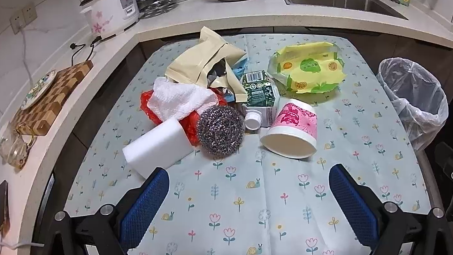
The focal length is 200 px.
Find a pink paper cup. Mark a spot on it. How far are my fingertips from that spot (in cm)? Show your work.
Where the fingertips would meet: pixel (247, 160), depth ≈ 13.1 cm
Pink paper cup: pixel (293, 130), depth ≈ 26.8 cm
Forward = object depth - fingertip depth = 26.8 - 13.1 = 13.7 cm
Right of the fingertips ≈ 6.4 cm
Down from the fingertips ≈ -0.6 cm
Distance = √(forward² + right² + down²) = √(13.7² + 6.4² + (-0.6)²) = 15.1 cm
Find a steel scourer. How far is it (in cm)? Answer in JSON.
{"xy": [219, 130], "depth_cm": 28.0}
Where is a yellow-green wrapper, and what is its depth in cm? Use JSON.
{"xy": [309, 72], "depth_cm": 36.9}
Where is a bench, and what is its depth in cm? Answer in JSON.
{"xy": [246, 221], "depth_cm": 23.0}
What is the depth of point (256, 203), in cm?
24.7
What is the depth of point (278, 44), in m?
0.55
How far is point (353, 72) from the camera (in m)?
0.43
